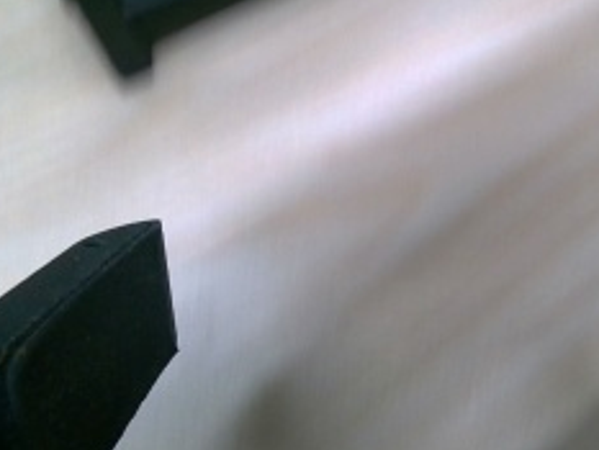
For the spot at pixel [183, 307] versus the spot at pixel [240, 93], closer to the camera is the spot at pixel [183, 307].
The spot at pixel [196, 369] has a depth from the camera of 4.8 inches.
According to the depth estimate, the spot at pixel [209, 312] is 5.0 inches from the camera.
